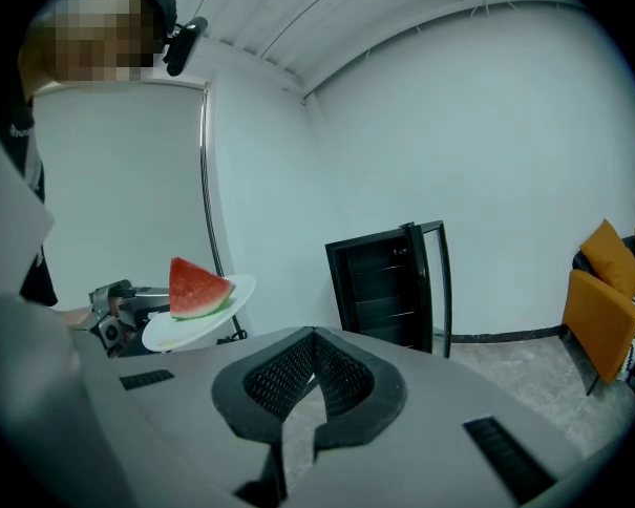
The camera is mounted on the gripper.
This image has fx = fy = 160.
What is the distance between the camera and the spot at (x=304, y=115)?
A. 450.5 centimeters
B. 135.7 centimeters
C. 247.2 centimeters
B

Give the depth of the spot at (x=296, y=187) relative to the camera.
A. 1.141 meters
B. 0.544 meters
A

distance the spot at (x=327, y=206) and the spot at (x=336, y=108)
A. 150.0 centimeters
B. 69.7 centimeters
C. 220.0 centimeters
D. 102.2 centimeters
D

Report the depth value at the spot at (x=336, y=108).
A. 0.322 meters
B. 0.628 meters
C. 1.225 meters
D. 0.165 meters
C

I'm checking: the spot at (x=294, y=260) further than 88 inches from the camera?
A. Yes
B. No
B

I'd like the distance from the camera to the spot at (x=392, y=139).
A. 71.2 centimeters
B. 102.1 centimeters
B

